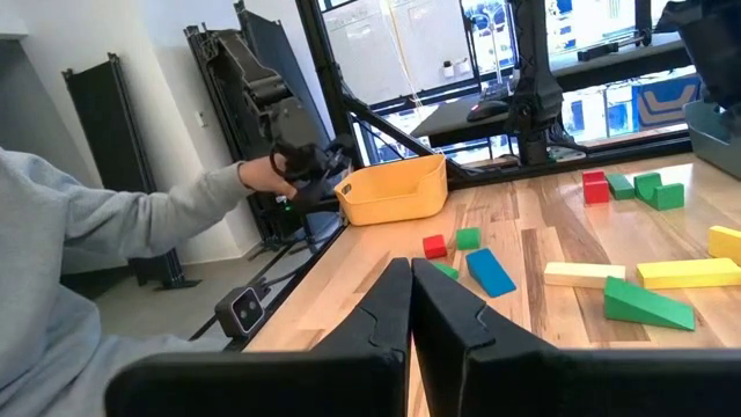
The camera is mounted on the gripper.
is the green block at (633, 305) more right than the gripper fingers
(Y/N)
Y.
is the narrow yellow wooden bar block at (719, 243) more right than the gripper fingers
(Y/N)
Y.
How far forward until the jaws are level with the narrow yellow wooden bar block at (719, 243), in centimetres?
Approximately 23.0 centimetres.
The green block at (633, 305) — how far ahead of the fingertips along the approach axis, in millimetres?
Approximately 170 millimetres.
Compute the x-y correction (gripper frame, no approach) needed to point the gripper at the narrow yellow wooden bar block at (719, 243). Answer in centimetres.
31.6 centimetres right / 10.1 centimetres down.
